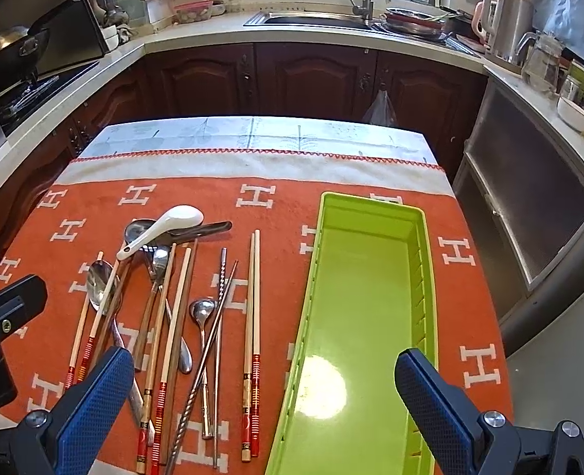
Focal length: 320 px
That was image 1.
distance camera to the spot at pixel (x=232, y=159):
46.8 centimetres
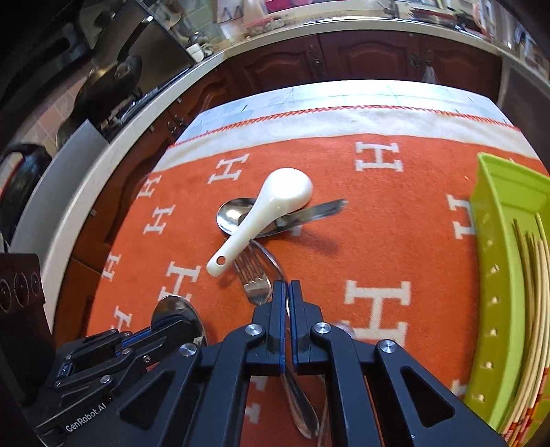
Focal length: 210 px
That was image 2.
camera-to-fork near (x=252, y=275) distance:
15.9 centimetres
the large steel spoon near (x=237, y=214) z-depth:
18.7 centimetres
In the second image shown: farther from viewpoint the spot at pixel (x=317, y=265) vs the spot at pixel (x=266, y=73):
the spot at pixel (x=266, y=73)
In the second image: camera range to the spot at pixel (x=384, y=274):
13.4 centimetres
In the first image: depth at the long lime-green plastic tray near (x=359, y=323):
29.2 centimetres
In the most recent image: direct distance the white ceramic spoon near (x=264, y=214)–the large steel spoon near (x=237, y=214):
4.1 centimetres
